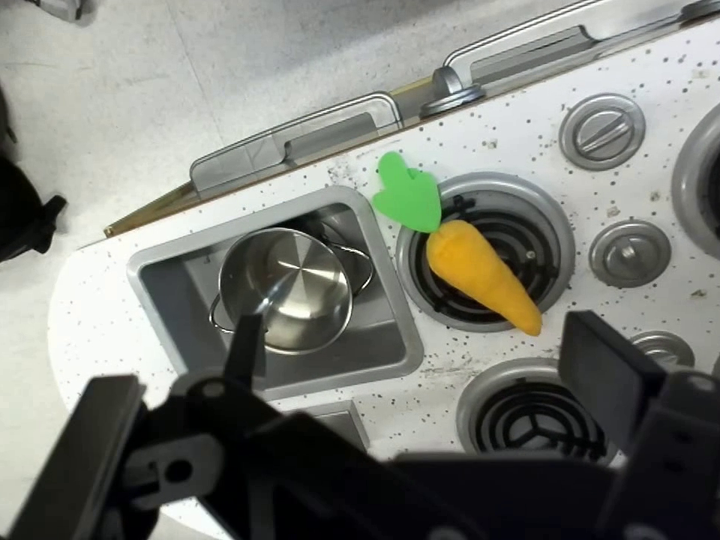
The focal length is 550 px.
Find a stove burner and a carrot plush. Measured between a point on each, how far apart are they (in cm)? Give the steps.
Stove burner: pixel (519, 242), depth ≈ 40.7 cm
Carrot plush: pixel (466, 263), depth ≈ 39.3 cm
Offset across the image ≈ 4.6 cm
Depth offset = 40.7 − 39.3 = 1.4 cm
Distance = √(offset across the image² + depth offset²) = √(4.6² + 1.4²) = 4.8 cm
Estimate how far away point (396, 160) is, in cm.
41.9
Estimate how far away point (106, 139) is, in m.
1.113
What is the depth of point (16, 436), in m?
1.583
